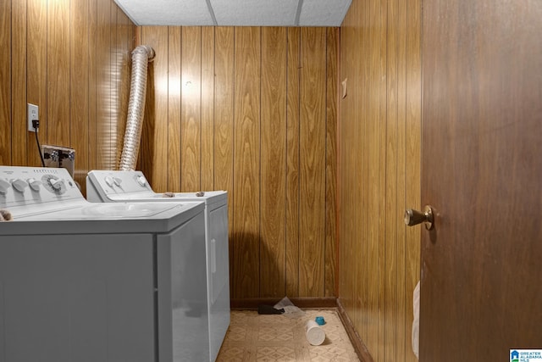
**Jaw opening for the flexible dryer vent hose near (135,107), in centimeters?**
11.9

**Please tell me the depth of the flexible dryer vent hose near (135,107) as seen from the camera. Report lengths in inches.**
129.2

